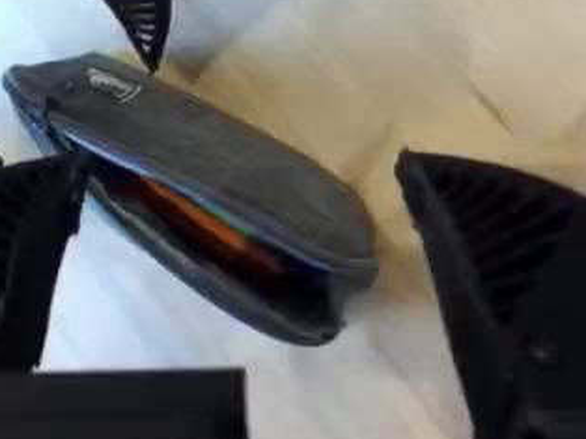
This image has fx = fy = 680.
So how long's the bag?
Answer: 9.3 inches
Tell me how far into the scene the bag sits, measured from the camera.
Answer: 13.7 inches
